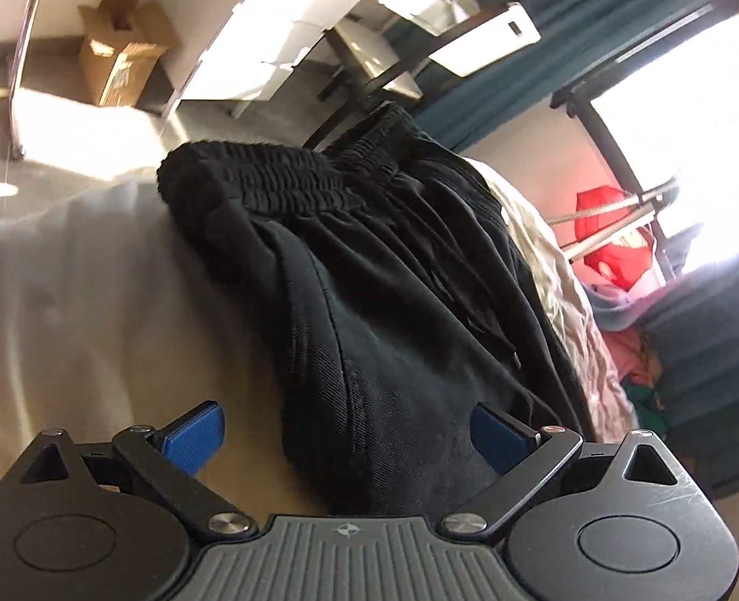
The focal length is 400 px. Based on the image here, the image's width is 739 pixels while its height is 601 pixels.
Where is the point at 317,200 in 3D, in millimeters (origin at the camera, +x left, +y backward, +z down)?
(37, -286, -72)

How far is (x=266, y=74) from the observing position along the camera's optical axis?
114.2 cm

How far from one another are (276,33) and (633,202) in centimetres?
128.3

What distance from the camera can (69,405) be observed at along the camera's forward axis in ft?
0.475

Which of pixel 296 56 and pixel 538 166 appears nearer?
pixel 296 56

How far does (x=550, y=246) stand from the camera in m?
0.709

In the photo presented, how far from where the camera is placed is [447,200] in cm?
42.5

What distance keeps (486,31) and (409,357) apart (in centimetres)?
125.8

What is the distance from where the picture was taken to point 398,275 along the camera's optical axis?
0.972 ft

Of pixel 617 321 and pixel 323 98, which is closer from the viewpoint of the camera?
pixel 617 321

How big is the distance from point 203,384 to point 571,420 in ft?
1.354

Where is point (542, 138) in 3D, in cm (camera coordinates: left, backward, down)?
(-81.5, -169.0, -75.8)

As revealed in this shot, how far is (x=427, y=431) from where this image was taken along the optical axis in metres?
0.247

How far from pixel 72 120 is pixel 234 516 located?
1217mm

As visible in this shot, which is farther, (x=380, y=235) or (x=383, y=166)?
(x=383, y=166)

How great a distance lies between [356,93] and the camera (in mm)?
1299

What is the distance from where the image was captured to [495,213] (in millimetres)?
467
